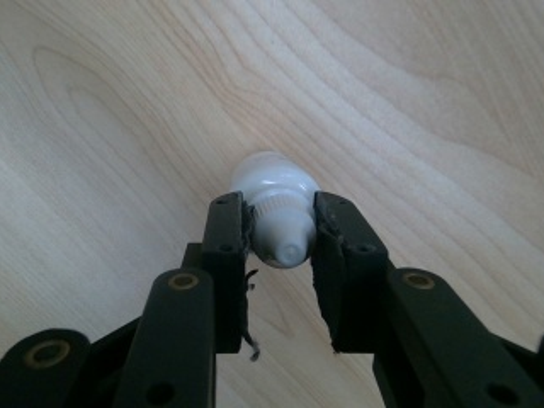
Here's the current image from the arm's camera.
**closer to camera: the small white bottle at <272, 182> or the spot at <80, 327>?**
the small white bottle at <272, 182>

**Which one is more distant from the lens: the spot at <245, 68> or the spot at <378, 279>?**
the spot at <245, 68>

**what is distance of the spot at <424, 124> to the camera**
16.6 cm

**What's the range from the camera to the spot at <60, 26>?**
14.9 cm

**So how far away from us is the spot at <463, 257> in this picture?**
17.9 cm

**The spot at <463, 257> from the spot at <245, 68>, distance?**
13.3 cm

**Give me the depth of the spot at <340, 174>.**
16.8 cm

